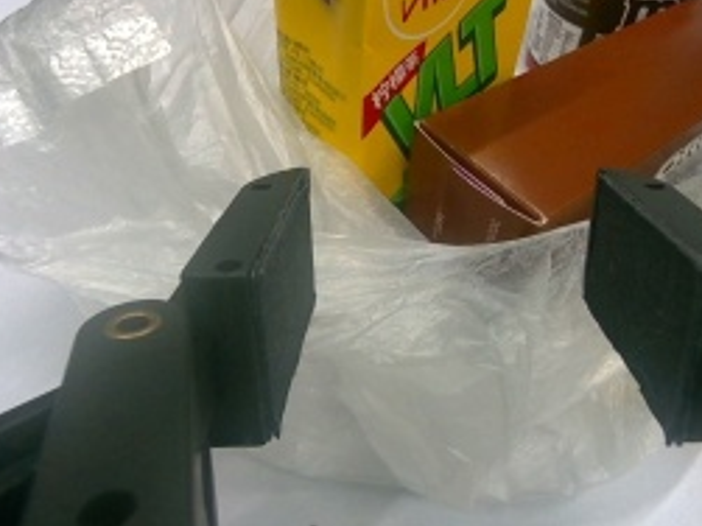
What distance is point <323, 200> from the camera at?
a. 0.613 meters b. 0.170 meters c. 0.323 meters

b

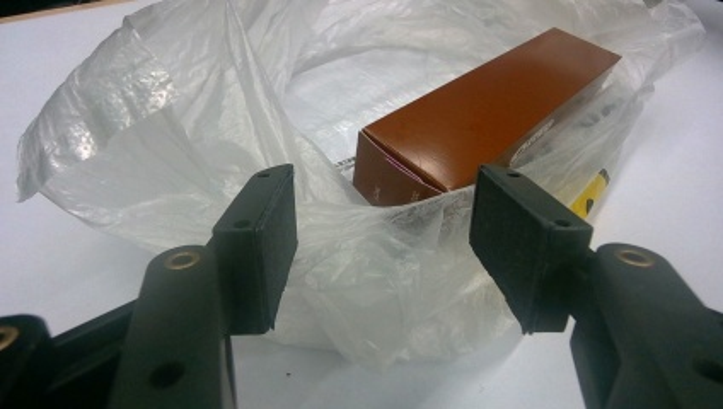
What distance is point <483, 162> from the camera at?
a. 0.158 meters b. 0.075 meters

a

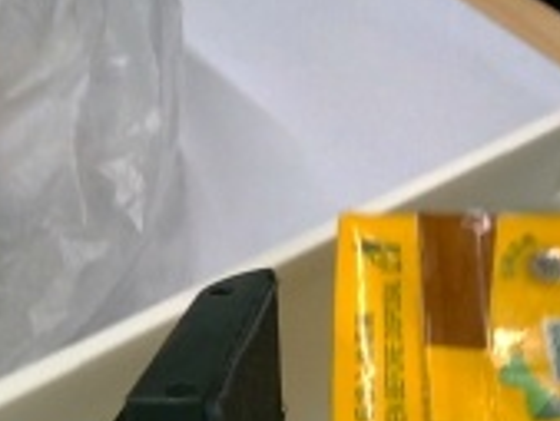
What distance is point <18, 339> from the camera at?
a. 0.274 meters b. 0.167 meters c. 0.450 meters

b

